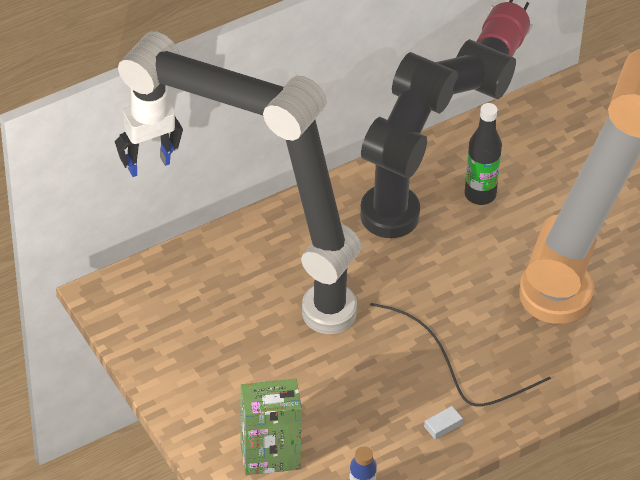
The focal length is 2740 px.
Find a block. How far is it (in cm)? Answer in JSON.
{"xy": [443, 422], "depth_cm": 474.0}
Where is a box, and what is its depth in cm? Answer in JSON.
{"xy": [271, 426], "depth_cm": 458.4}
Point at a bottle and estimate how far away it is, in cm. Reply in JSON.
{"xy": [363, 465], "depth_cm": 458.3}
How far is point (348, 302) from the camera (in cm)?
488.5
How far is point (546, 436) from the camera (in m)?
4.752
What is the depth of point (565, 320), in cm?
489.8
